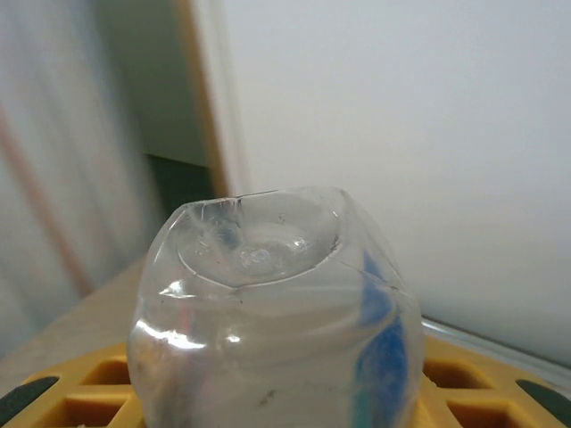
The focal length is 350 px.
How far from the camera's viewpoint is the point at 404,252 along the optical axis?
704 mm

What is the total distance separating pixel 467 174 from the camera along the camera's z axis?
1.840ft

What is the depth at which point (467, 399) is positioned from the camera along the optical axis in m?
0.066

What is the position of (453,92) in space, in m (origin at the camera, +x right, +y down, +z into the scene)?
(0.251, -0.176, 0.514)

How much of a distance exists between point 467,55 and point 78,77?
766 mm

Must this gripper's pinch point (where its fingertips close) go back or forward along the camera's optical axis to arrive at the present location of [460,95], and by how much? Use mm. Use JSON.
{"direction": "forward", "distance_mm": 418}

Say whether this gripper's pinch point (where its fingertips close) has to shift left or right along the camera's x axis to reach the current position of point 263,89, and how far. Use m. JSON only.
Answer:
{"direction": "left", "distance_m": 0.040}

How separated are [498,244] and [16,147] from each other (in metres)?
0.928

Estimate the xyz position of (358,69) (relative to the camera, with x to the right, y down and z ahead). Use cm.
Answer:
(12.3, -23.4, 57.7)

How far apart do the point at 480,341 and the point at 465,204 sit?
258mm

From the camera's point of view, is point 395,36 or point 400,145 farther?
point 400,145

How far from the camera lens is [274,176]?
802 mm

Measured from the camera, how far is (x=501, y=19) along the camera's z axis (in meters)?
0.442

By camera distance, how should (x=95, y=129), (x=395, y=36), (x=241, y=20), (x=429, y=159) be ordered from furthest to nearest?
(x=95, y=129)
(x=241, y=20)
(x=429, y=159)
(x=395, y=36)

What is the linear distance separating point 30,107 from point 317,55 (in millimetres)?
584

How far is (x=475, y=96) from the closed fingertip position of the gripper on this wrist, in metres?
0.530

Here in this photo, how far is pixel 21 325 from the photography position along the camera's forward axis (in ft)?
2.571

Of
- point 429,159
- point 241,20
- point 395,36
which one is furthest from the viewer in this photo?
point 241,20

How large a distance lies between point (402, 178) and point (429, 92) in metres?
0.156

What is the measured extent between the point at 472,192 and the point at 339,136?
0.246 metres

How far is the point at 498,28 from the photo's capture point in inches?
17.64

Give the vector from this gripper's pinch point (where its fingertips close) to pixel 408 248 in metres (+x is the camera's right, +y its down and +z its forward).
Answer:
(0.247, 0.038, 0.601)

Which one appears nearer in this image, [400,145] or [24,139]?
[400,145]

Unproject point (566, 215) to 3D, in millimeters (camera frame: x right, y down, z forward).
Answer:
(415, 5, 510)

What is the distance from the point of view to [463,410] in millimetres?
67

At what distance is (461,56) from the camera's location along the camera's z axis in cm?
48.7

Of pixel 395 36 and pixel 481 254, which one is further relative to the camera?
pixel 481 254
